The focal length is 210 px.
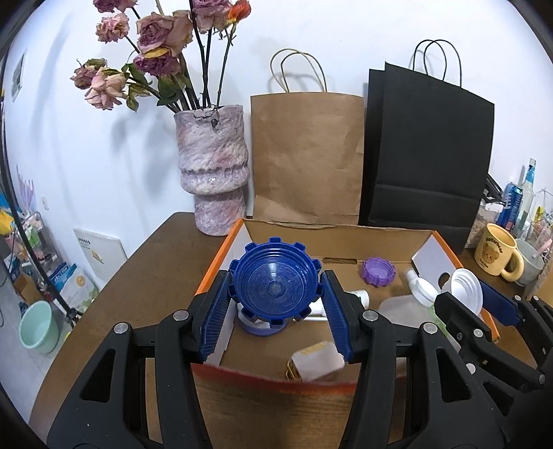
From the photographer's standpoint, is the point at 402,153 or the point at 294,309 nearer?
the point at 294,309

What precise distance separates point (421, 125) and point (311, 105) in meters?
0.184

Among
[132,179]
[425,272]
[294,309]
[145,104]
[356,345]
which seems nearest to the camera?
[356,345]

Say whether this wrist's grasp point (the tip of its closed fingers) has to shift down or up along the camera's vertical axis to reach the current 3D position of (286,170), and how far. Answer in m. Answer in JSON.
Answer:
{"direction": "up", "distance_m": 0.120}

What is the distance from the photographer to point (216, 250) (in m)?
0.361

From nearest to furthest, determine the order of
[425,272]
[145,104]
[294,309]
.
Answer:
[294,309] → [425,272] → [145,104]

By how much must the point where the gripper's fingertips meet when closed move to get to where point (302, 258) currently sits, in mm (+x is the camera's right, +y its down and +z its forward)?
(17, -11, -6)

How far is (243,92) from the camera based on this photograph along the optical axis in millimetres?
361

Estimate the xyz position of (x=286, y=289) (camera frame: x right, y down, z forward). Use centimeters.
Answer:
(0.7, 4.1, 11.8)

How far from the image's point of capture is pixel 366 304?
8.86 inches

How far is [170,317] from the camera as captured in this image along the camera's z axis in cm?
6.9

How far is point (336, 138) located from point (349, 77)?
5.40 inches

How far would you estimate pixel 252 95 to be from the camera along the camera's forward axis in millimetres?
336

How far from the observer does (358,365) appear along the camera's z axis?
0.176 meters

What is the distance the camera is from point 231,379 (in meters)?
0.140

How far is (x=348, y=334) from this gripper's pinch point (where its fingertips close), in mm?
70

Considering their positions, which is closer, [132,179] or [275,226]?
[275,226]

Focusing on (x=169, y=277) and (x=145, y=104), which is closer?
(x=169, y=277)

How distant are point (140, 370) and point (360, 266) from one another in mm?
328

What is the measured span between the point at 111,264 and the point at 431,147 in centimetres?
111.5

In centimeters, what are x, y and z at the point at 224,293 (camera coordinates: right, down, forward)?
(-2.5, 3.7, 9.9)

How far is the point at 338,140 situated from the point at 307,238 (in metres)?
0.169

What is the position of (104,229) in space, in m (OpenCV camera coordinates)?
(-0.666, 0.042, 0.632)

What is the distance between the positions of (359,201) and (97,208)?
841 millimetres

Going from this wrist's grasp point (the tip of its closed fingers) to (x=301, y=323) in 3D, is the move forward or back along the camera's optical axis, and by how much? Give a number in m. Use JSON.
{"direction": "forward", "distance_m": 0.103}

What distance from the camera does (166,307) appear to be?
0.808 feet

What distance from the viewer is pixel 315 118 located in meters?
0.320
